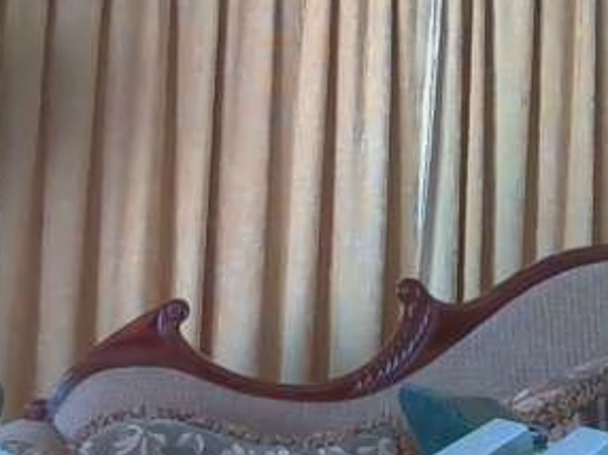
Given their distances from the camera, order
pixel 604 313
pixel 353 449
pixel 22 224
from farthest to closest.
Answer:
pixel 22 224 → pixel 604 313 → pixel 353 449

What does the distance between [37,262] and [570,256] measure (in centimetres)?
149.3

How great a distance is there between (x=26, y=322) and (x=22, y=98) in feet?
2.273

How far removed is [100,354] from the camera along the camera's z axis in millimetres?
1961

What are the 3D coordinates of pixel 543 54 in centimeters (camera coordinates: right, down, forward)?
(71.9, -53.2, 270.2)

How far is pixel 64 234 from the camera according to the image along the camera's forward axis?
2493 mm

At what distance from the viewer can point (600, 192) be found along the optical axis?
2.729 meters

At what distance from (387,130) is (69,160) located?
971 millimetres

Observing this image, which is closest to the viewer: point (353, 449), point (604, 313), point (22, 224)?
point (353, 449)

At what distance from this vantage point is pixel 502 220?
2.676 meters

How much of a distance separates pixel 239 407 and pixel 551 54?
151.6 centimetres

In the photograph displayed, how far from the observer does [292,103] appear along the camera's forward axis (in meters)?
2.572

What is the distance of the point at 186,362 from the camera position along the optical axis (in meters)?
1.988

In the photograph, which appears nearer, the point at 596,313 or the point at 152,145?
the point at 596,313

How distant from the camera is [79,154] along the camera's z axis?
250.2cm

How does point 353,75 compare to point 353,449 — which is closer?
point 353,449

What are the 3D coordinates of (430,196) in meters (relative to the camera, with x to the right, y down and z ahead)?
(0.369, -0.093, 2.610)

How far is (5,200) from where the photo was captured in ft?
8.131

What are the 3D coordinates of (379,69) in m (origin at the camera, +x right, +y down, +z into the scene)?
(0.219, -0.477, 2.581)

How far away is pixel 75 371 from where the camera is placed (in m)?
1.930

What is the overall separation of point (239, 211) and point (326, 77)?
487mm

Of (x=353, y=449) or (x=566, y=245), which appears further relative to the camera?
(x=566, y=245)

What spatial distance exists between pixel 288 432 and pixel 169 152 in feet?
3.381
